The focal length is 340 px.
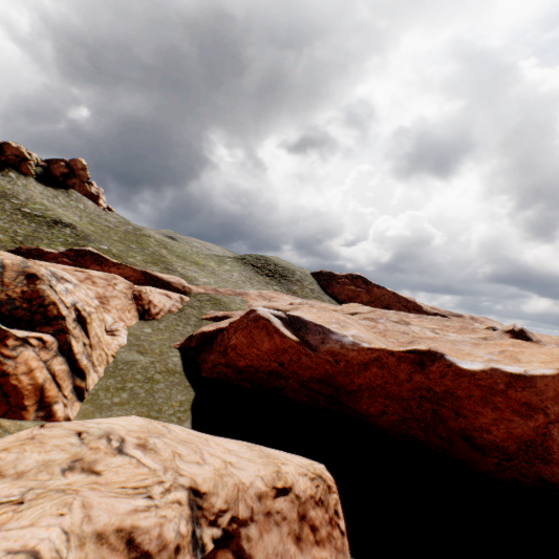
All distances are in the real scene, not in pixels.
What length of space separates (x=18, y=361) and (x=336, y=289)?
5794 centimetres

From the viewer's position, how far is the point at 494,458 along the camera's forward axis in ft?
64.8

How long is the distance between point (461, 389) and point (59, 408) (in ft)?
67.0

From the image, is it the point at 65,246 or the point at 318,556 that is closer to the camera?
the point at 318,556

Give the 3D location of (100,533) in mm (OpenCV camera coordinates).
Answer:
(-4186, 5919, 8139)

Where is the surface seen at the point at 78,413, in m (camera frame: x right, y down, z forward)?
(-9.64, 6.42, 16.42)

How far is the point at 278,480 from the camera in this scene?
13.0m

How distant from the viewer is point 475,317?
7291 cm

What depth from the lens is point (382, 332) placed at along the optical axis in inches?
1092

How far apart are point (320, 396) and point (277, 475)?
9.99m

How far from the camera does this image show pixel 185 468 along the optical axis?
1140 centimetres

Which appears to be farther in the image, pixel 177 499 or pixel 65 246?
pixel 65 246

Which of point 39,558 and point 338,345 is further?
point 338,345

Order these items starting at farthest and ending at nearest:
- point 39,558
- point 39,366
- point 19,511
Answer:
point 39,366, point 19,511, point 39,558

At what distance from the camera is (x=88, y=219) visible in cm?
5558

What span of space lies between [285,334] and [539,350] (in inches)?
658

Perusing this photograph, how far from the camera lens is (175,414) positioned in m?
18.4

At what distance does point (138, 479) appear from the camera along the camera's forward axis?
10.3 m

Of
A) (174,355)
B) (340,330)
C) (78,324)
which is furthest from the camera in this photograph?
(174,355)

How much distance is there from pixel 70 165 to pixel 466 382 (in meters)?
75.5

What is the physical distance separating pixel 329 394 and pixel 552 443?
12028 millimetres

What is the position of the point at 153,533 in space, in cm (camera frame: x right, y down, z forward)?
(-309, 622, 855)

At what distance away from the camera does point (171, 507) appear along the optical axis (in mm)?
9432
